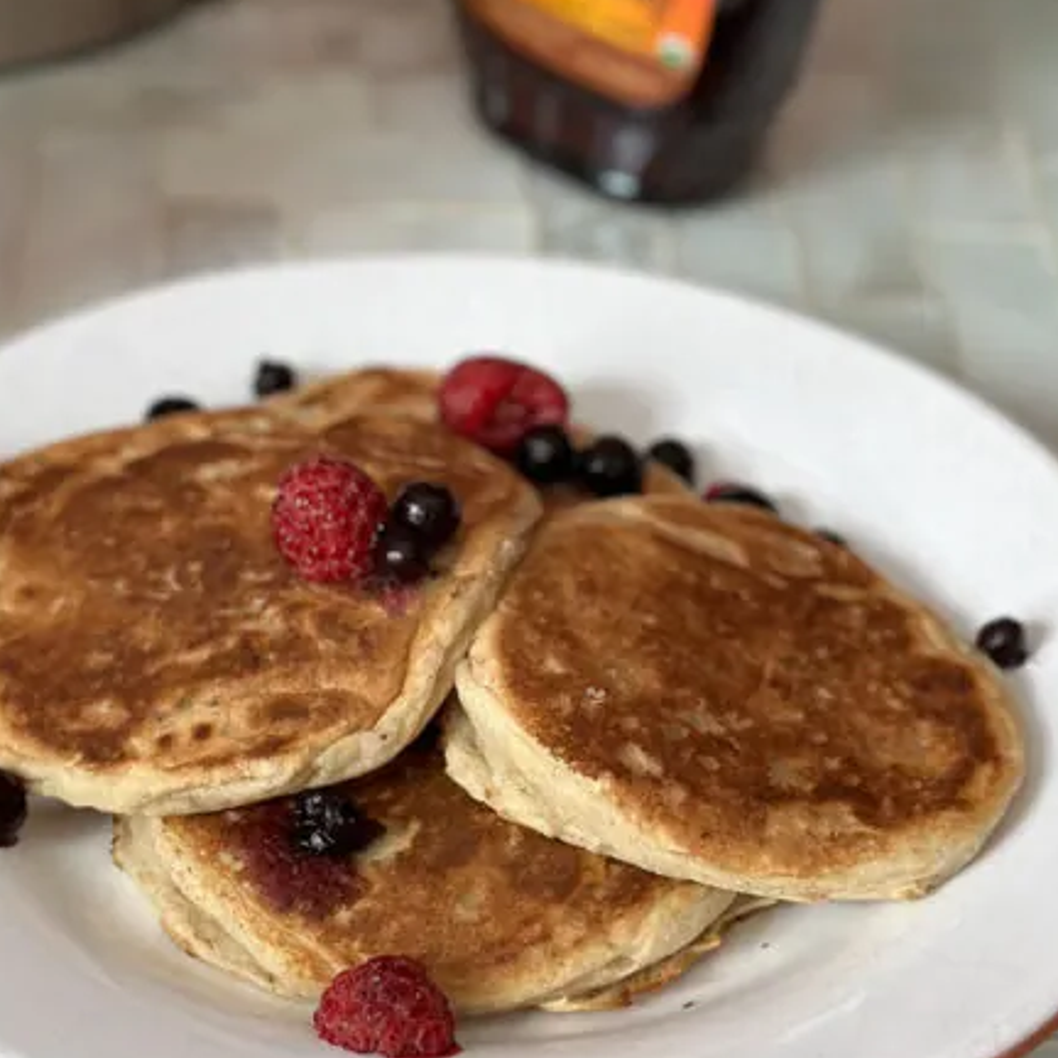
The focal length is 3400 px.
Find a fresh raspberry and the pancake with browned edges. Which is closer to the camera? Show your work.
Fresh raspberry: at (388, 1012), depth: about 53.2 cm
Pancake with browned edges: at (192, 611), depth: about 58.7 cm
Depths: 53.2 < 58.7
Answer: fresh raspberry
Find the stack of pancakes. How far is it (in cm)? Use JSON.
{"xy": [446, 704], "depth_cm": 58.4}
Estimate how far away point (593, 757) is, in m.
0.559
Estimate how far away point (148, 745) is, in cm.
56.4
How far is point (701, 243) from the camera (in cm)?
78.7
